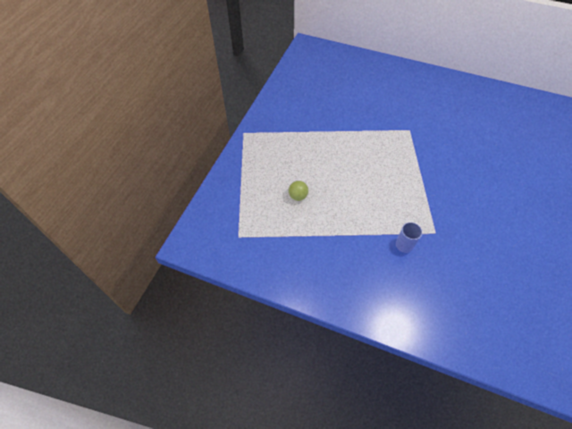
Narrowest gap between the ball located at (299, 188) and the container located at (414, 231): 20 centimeters
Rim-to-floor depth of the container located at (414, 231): 5 centimeters
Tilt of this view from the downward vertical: 32°
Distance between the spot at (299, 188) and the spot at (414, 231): 24 centimeters
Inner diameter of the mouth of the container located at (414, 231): 4 centimeters
